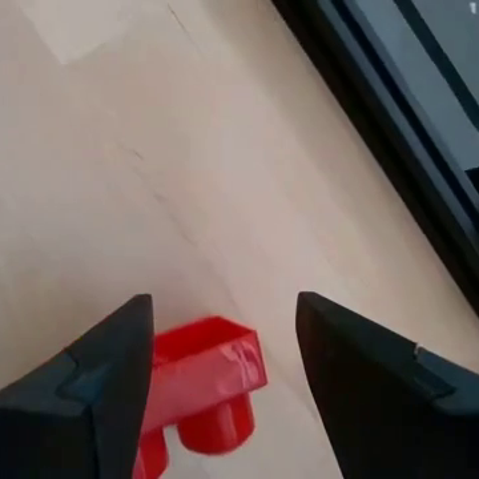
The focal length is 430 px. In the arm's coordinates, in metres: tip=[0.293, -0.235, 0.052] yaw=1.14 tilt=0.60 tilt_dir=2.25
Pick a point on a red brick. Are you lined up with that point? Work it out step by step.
Red brick: pixel (202, 387)
Spot straight below the gripper: (164, 314)
Error right in the picture ~ 0.005 m
Error up in the picture ~ -0.022 m
Picture right, in the arm's axes = (cos(yaw), sin(yaw)) = (cos(1.14), sin(1.14)) = (0.418, 0.909)
Picture up, in the arm's axes = (-sin(yaw), cos(yaw)) = (-0.909, 0.418)
Move = error right * picture right + error up * picture up = 0.005 * (0.418, 0.909) + (-0.022) * (-0.909, 0.418) = (0.022, -0.005) m
Goal = tip + move = (0.293, -0.235) + (0.022, -0.005) = (0.315, -0.240) m
Length of the move = sqrt(0.022**2 + (-0.005)**2) = 0.023 m
Lined up (within 0.02 m)? 0.023 >= 0.02, so no
